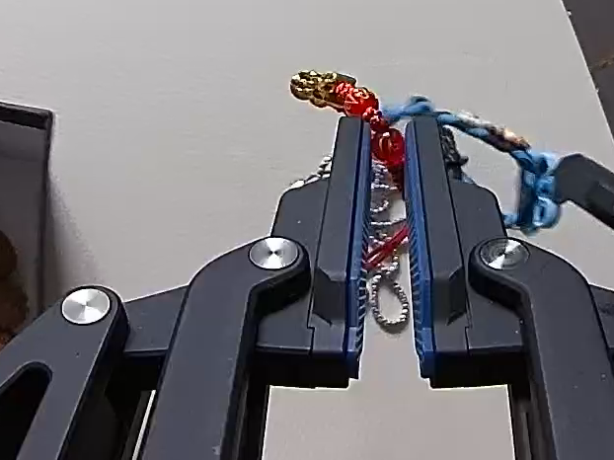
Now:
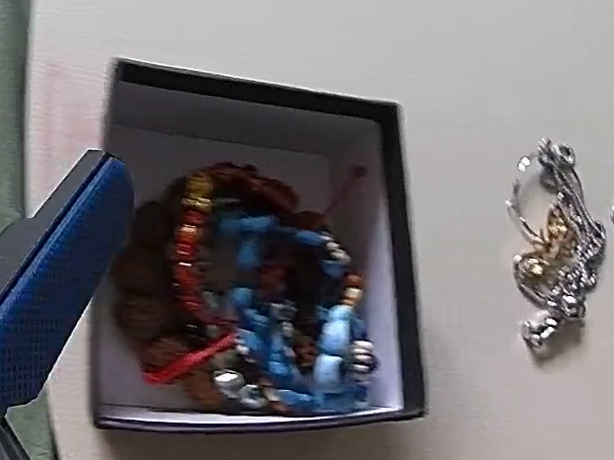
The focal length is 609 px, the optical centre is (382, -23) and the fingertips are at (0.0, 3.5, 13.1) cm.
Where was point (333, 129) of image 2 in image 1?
[2, 134]
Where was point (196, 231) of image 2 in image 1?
out of view
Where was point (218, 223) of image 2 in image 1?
out of view
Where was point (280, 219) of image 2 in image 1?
out of view
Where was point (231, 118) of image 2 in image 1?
out of view
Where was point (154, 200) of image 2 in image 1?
out of view
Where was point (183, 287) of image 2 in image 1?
out of view
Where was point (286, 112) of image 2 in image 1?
out of view
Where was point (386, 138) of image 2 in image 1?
[45, 148]
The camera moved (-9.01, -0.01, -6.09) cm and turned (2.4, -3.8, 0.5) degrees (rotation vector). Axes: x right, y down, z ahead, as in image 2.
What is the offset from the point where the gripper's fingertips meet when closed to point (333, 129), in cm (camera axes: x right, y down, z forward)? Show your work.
Match in image 1: (2, 134)
Lens distortion: too large to triangulate
Depth: about 22.5 cm
Right of the camera: about -1.9 cm
Down from the camera: about 5.8 cm
From the fingertips = (right, down, depth) - fingertips = (-1.9, 5.8, 22.5) - (0.0, 3.5, 13.1) = (-1.9, 2.3, 9.4) cm
Between the fingers? no
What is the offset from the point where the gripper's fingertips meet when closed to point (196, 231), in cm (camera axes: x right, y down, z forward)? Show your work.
Match in image 1: out of view, so can't triangulate
Depth: about 17.9 cm
Right of the camera: about -6.0 cm
Down from the camera: about 8.2 cm
From the fingertips = (right, down, depth) - fingertips = (-6.0, 8.2, 17.9) - (0.0, 3.5, 13.1) = (-6.0, 4.7, 4.8) cm
Between the fingers? no
